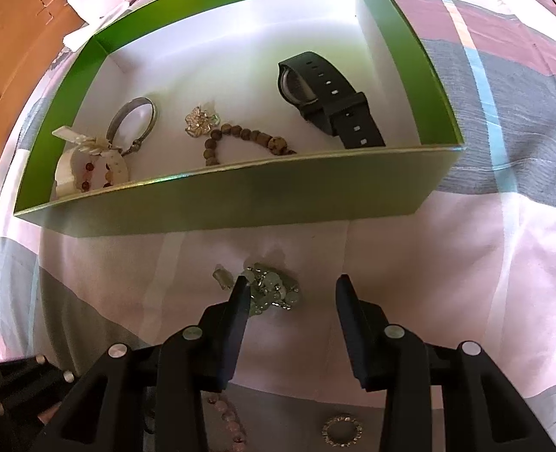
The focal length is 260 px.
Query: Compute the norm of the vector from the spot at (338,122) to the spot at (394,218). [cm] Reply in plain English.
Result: The vector from the spot at (338,122) to the spot at (394,218) has a length of 6.3 cm.
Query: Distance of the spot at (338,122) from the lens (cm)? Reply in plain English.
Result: The spot at (338,122) appears at a camera distance of 10.7 cm.
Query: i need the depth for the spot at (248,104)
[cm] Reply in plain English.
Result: The spot at (248,104) lies at roughly 17.9 cm from the camera.
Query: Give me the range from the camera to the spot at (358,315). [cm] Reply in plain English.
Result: The z-distance from the camera to the spot at (358,315) is 8.6 cm.
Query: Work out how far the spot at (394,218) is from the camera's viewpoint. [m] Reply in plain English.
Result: In camera coordinates, the spot at (394,218) has a depth of 0.137 m.
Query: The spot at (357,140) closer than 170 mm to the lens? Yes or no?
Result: yes
